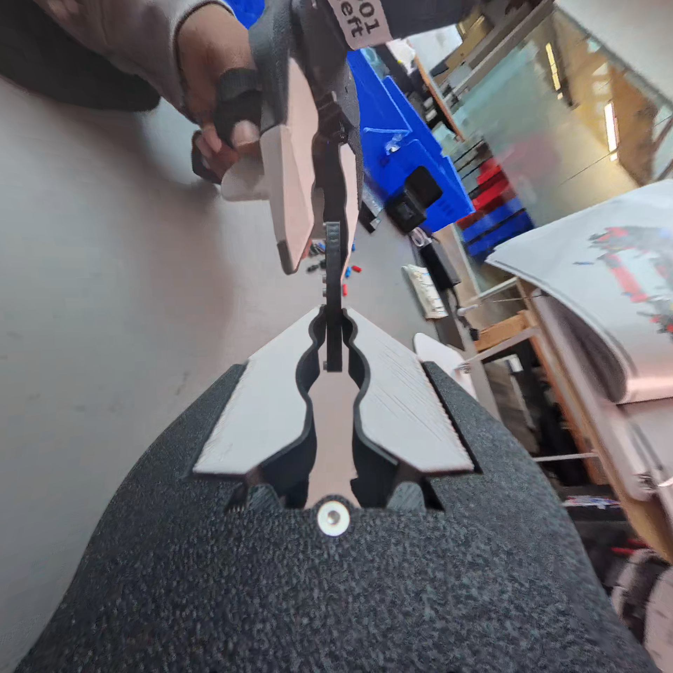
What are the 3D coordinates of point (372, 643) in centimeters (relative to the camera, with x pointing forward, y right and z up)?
(3.9, 0.5, -4.2)

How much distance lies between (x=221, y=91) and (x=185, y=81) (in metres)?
0.059

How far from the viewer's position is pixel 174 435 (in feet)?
0.233

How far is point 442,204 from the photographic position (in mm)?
649

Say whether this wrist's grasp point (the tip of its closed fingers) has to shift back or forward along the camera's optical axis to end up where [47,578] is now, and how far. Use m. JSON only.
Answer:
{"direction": "back", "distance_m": 0.045}

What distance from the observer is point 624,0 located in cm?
343.5

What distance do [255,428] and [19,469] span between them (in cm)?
11.8

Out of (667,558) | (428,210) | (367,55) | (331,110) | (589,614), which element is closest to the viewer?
(589,614)

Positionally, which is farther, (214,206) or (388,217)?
(388,217)

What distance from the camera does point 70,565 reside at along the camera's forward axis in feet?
0.369

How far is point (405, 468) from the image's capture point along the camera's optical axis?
0.065m

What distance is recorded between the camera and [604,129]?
347.6 cm

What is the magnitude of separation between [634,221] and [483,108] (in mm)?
6121

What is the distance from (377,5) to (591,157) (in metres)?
5.001

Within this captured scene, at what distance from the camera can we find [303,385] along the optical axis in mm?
94

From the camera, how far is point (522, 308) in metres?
4.371

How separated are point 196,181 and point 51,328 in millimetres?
168

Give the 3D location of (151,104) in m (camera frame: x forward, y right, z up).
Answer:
(0.240, -0.157, 0.198)

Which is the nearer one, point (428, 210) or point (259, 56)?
point (259, 56)

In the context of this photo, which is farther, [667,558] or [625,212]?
[625,212]

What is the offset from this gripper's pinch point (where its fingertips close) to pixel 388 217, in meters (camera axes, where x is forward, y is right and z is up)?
(0.396, 0.100, 0.217)

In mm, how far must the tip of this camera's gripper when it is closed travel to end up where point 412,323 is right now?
302

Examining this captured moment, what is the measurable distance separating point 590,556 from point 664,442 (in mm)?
256

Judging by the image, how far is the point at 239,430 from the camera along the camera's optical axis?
7.2 cm

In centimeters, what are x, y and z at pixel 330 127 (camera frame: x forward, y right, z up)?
(18.2, -0.4, 13.4)

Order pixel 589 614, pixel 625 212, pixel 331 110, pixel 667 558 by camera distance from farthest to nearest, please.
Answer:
pixel 625 212, pixel 667 558, pixel 331 110, pixel 589 614

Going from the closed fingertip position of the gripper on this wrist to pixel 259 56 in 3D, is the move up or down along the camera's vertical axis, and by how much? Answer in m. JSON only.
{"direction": "up", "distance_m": 0.112}
